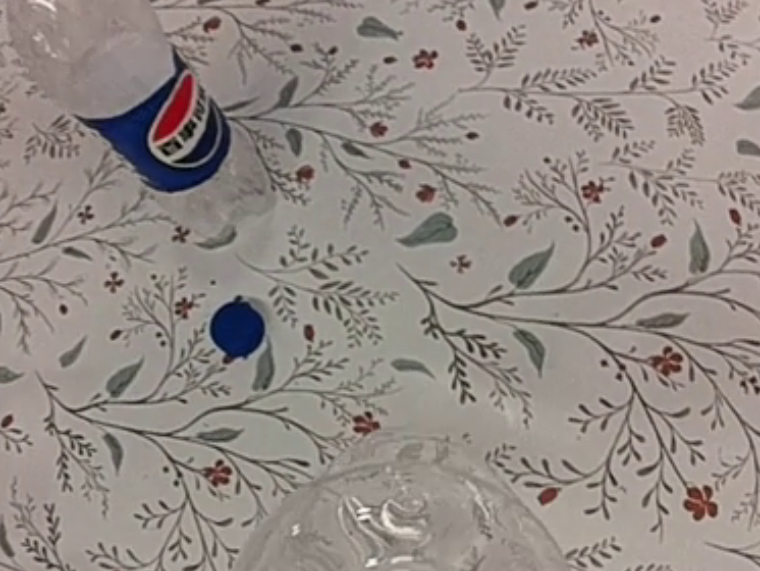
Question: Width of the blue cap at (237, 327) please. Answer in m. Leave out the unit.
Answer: 0.032

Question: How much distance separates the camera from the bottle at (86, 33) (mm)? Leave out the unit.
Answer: 248

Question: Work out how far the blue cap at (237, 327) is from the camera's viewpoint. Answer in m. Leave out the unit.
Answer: 0.388

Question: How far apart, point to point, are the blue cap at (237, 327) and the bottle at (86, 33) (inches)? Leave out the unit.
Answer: 7.4

